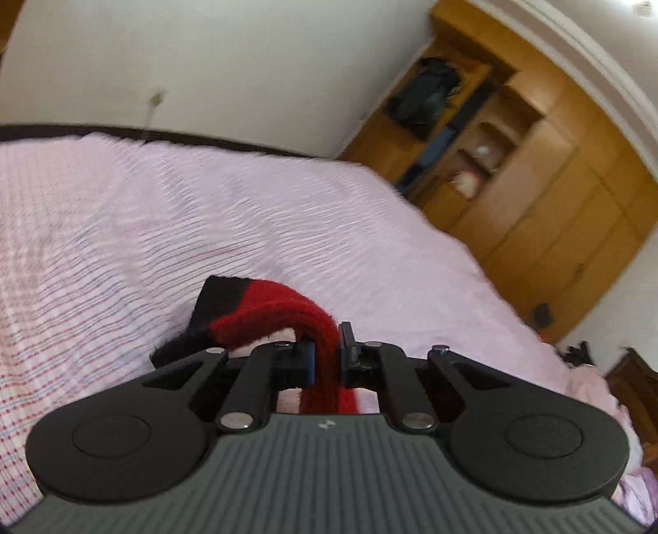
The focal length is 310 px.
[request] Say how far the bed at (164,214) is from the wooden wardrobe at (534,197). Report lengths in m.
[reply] 2.85 m
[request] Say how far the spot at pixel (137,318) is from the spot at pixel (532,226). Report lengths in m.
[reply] 2.90 m
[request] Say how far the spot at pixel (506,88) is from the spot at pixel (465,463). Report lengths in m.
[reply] 3.27 m
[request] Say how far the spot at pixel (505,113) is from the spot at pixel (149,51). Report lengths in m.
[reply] 3.07 m
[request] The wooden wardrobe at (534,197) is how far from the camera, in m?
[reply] 2.25 m
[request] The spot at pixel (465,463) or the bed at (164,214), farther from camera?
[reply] the bed at (164,214)
